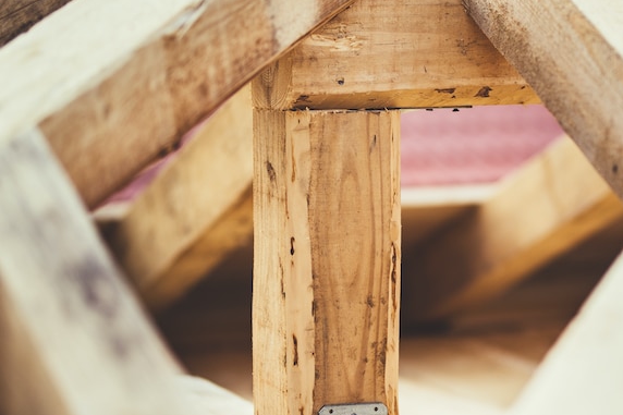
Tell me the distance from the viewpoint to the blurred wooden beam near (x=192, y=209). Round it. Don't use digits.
Two hundred twenty-eight centimetres.
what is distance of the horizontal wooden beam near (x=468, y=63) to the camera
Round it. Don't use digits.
One hundred fifty-four centimetres.
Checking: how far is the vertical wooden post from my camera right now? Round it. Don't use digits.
One hundred fifty-five centimetres.
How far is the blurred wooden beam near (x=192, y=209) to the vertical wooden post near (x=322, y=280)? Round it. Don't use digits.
Seventy-eight centimetres.
